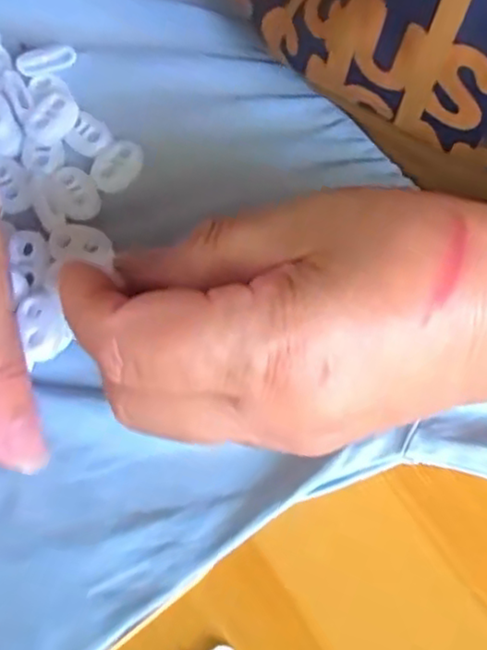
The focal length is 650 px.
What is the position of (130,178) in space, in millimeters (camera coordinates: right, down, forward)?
(-41, -52, 254)

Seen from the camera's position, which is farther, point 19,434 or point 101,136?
point 101,136

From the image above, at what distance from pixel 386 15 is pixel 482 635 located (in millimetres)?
185

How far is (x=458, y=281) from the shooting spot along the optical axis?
5.91 inches

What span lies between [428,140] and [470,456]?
10.8 centimetres

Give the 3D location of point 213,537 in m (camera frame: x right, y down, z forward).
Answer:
(-0.009, 0.065, 0.192)

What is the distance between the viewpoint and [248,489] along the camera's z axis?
0.650ft

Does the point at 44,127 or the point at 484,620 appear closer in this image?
the point at 484,620

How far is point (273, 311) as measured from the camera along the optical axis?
0.478ft

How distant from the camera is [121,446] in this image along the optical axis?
0.211 metres

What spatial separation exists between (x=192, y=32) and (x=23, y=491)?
193 mm

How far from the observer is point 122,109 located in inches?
10.55

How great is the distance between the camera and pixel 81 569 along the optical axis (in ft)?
0.631

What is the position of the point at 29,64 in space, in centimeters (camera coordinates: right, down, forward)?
(-8.0, -9.7, 27.3)

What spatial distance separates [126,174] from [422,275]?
0.462ft

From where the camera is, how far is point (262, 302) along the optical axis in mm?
147

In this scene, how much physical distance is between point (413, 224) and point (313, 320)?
37mm

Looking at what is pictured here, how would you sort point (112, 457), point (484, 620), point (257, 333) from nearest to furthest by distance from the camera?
point (257, 333)
point (484, 620)
point (112, 457)

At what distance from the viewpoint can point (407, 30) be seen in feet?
0.644

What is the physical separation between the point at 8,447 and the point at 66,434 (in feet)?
0.064

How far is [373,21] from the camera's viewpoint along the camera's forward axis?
0.664 ft

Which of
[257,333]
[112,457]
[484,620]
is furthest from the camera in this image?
[112,457]

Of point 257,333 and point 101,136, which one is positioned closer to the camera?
point 257,333
